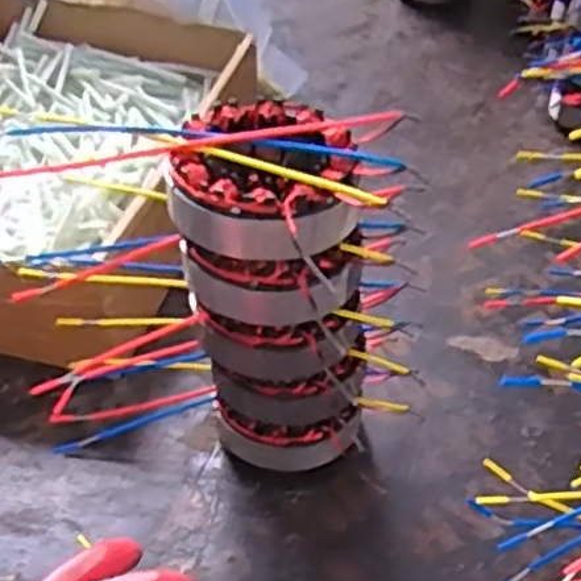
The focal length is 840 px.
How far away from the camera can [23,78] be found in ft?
2.320

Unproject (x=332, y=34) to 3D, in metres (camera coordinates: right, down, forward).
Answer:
(0.043, -0.247, 0.885)

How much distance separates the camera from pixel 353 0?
95.3 cm

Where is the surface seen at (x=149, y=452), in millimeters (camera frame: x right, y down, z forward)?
(-84, 97, 495)

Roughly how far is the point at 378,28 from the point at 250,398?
0.574 meters

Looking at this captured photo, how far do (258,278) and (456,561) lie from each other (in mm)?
189

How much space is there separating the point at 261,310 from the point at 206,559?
5.67 inches

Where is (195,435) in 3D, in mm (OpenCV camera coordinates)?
(-57, 88, 504)

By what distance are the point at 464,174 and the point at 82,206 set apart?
0.329m

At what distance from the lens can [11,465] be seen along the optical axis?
0.489 meters

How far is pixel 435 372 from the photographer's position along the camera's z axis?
54.0 cm

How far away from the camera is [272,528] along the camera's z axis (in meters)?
0.456

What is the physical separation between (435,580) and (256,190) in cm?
22.4

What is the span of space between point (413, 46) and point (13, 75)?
15.35 inches

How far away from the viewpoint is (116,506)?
18.47 inches

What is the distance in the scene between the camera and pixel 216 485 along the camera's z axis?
477 mm

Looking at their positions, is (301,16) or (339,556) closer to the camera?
(339,556)

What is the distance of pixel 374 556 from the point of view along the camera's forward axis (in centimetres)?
43.9

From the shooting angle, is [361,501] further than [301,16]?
No

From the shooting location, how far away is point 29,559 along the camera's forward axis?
442mm

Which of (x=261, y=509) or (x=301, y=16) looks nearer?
(x=261, y=509)
